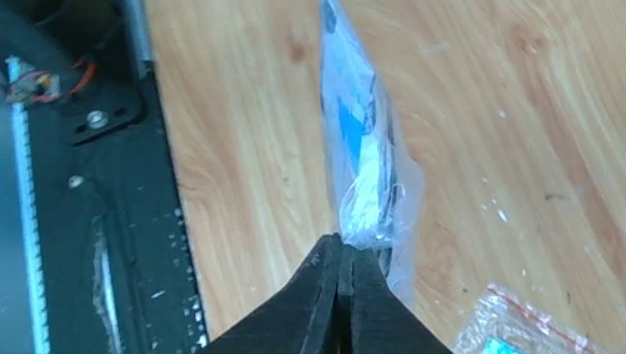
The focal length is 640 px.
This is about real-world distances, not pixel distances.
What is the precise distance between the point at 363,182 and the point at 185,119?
371 millimetres

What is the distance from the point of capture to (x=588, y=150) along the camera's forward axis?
392mm

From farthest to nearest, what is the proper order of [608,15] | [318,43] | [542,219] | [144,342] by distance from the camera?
[318,43], [144,342], [608,15], [542,219]

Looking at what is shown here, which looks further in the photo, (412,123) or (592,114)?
(412,123)

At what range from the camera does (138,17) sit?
1.803 ft

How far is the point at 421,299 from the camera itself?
397 millimetres

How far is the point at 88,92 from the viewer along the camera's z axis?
0.53 m

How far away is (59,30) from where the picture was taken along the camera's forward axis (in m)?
0.49

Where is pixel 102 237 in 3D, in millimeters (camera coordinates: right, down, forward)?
(-154, 45, 487)

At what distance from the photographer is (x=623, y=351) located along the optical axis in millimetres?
350

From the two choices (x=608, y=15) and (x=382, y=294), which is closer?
(x=382, y=294)

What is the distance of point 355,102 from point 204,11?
385 mm

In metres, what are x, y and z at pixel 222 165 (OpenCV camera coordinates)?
(-0.065, -0.009, 0.477)

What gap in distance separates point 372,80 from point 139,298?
0.34 metres

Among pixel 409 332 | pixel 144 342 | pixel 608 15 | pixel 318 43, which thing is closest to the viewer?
pixel 409 332

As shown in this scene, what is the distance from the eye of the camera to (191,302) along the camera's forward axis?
450 millimetres

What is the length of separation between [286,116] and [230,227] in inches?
3.55

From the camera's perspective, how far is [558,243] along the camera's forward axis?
1.248ft

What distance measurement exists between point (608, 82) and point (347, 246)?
334 mm

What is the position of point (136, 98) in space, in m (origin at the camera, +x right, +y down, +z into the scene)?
(-0.137, -0.062, 0.513)

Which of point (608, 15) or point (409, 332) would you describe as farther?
point (608, 15)

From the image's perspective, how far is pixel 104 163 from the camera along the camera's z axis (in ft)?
1.67
